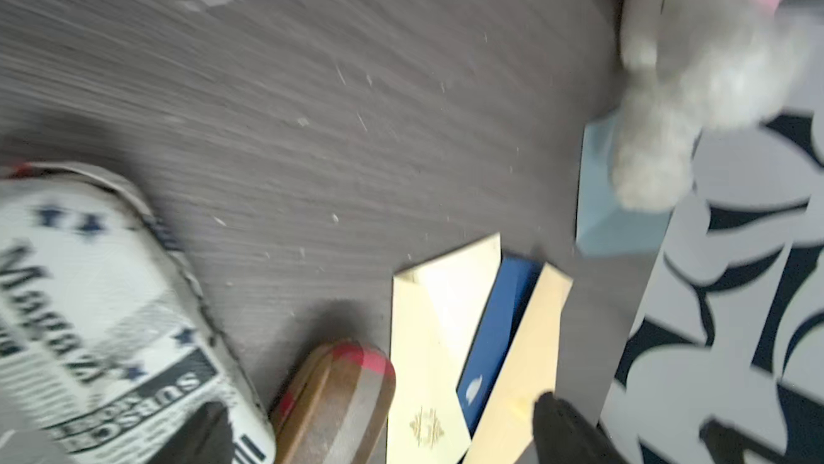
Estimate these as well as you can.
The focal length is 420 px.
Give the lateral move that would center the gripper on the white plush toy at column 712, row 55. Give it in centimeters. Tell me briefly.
Approximately 19.6 cm right.
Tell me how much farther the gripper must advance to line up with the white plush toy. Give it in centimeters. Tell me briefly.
The white plush toy is 19.1 cm ahead.
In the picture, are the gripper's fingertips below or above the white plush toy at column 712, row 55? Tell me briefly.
In the picture, the gripper's fingertips are below the white plush toy at column 712, row 55.
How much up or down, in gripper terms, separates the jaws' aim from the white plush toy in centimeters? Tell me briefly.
Nudge it 4.1 cm up.
